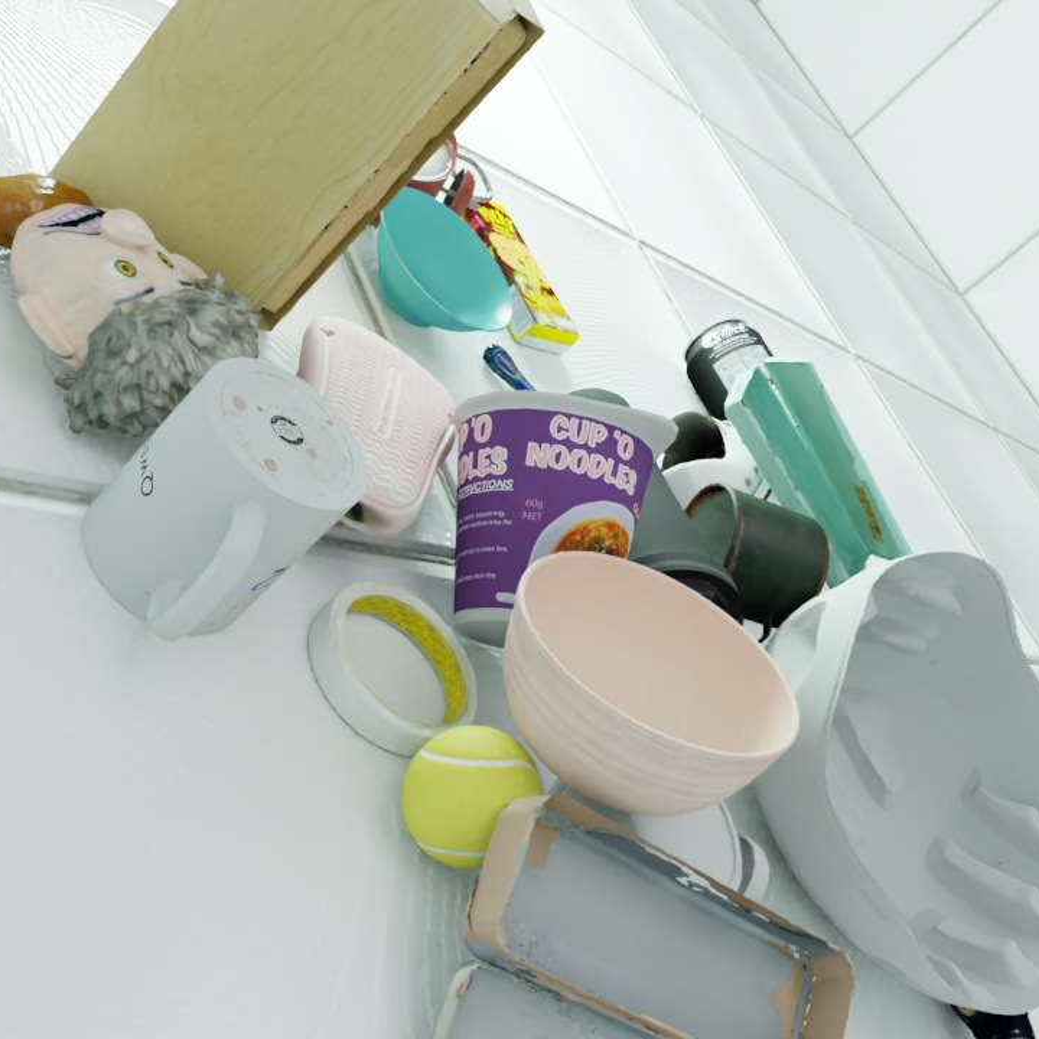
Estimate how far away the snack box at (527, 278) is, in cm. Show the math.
Edge pixels: (473, 207), (561, 353)
Physical size ≈ 13.9 cm
Size in the image = √((561 - 473)² + (353 - 207)²) = 170 px
Focal length ≈ 1320 px
Distance from the camera = focal length × physical size / size in the image = 1320 × 13.9 / 170 = 107.9 cm
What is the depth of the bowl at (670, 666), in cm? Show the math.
Edge pixels: (507, 704), (797, 704)
Physical size ≈ 14.1 cm
Size in the image = 797 - 507 = 290 px
Distance from the camera = focal length × physical size / size in the image = 1320 × 14.1 / 290 = 64.2 cm
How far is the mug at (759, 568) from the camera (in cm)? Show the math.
Edge pixels: (705, 487), (781, 623)
Physical size ≈ 10.6 cm
Size in the image = √((781 - 705)² + (623 - 487)²) = 156 px
Distance from the camera = focal length × physical size / size in the image = 1320 × 10.6 / 156 = 89.7 cm
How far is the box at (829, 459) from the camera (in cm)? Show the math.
Edge pixels: (756, 364), (864, 566)
Physical size ≈ 17.4 cm
Size in the image = √((864 - 756)² + (566 - 364)²) = 229 px
Distance from the camera = focal length × physical size / size in the image = 1320 × 17.4 / 229 = 100.3 cm
